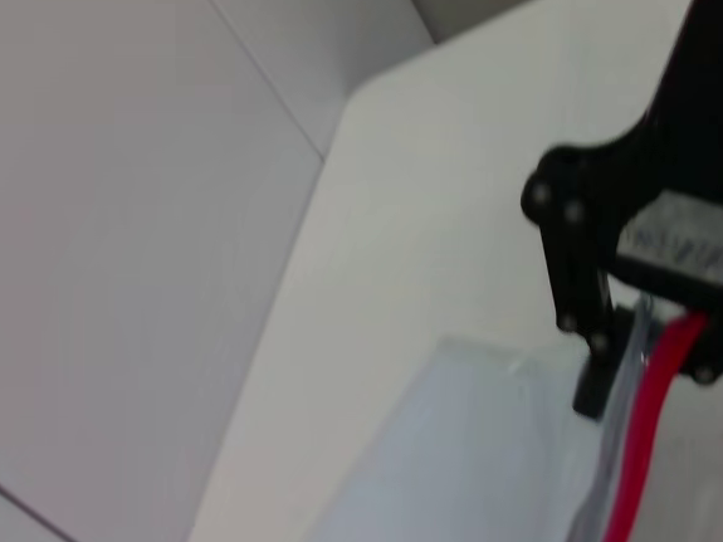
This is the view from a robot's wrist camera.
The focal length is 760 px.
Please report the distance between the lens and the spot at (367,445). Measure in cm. 40.0
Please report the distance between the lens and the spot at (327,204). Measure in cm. 58.5
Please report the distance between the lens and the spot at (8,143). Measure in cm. 38.7
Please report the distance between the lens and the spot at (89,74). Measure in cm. 43.4
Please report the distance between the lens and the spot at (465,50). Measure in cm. 60.1
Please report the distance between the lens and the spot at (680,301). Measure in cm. 16.3
